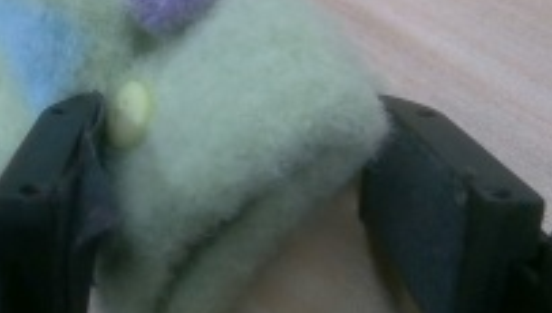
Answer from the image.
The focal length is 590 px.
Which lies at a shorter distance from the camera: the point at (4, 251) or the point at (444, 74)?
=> The point at (4, 251)
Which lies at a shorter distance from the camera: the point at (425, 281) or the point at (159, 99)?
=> The point at (425, 281)
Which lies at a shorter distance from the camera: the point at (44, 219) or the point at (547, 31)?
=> The point at (44, 219)
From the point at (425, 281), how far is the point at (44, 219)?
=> Around 4.8 centimeters
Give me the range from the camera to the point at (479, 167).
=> Around 7.7 centimeters
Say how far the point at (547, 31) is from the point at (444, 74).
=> Around 2.0 centimeters
